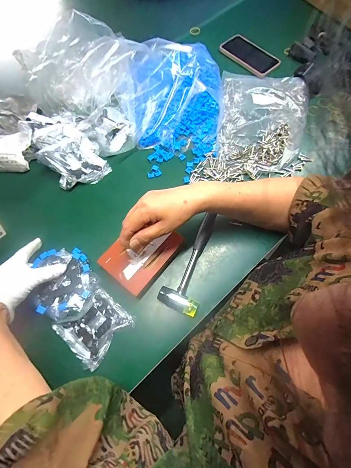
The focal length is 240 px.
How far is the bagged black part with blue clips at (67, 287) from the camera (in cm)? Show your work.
Edge pixels: (64, 249), (64, 322)
Physical size ≈ 13.4 cm
Apparent size = 322 - 249 = 73 px
Distance = focal length * physical size / apparent size = 240 * 13.4 / 73 = 44.1 cm
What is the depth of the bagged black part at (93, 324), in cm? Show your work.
Edge pixels: (70, 350), (122, 307)
Physical size ≈ 11.8 cm
Apparent size = sqrt((122 - 70)^2 + (350 - 307)^2) = 67 px
Distance = focal length * physical size / apparent size = 240 * 11.8 / 67 = 42.3 cm
